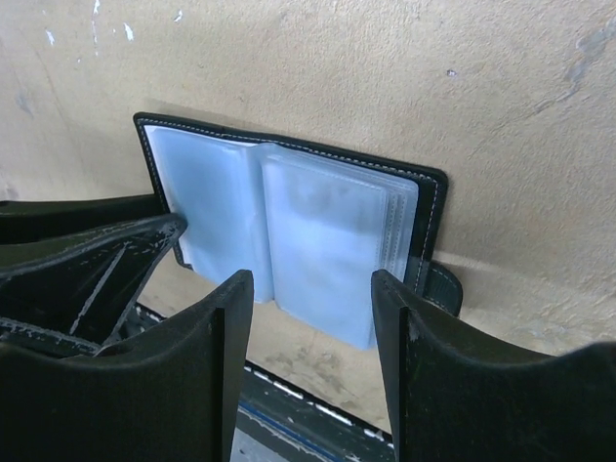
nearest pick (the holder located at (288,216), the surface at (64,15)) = holder located at (288,216)
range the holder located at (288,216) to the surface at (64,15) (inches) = 6
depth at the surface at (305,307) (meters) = 0.20
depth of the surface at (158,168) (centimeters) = 20
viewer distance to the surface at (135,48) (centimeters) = 19
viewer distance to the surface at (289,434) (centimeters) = 32
